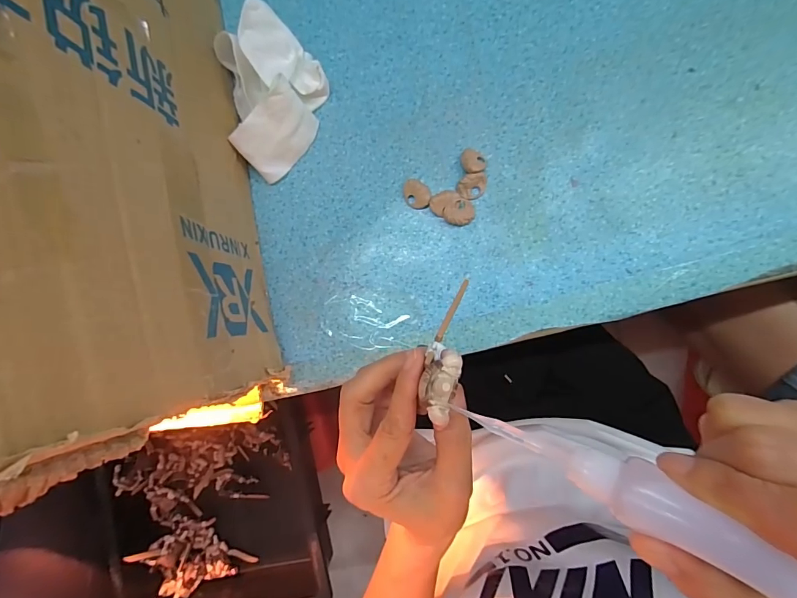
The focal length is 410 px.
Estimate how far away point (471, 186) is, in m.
0.315
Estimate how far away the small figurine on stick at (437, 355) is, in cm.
19.7
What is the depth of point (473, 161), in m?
0.309
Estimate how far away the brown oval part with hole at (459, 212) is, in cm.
31.8
